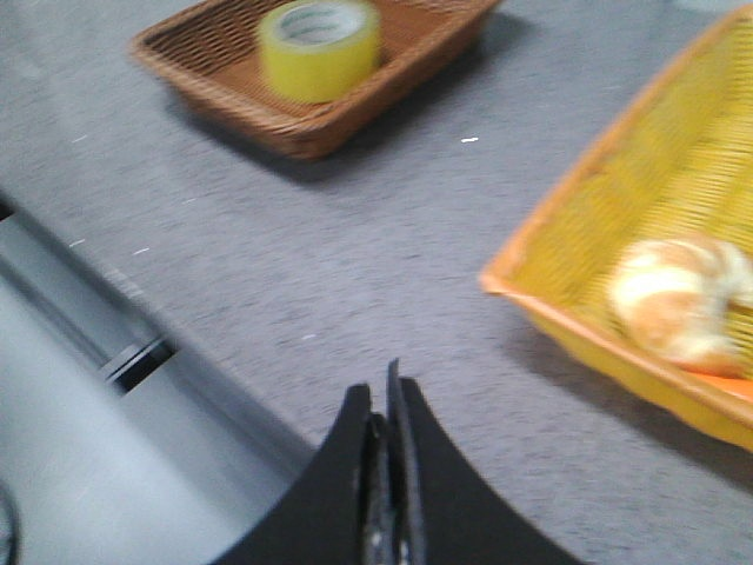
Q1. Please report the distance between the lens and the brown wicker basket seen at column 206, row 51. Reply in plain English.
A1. Relative to the camera, the brown wicker basket seen at column 206, row 51 sits at a depth of 586 mm.

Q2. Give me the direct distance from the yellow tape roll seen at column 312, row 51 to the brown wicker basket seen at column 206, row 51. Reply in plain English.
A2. The yellow tape roll seen at column 312, row 51 and the brown wicker basket seen at column 206, row 51 sit about 143 mm from each other.

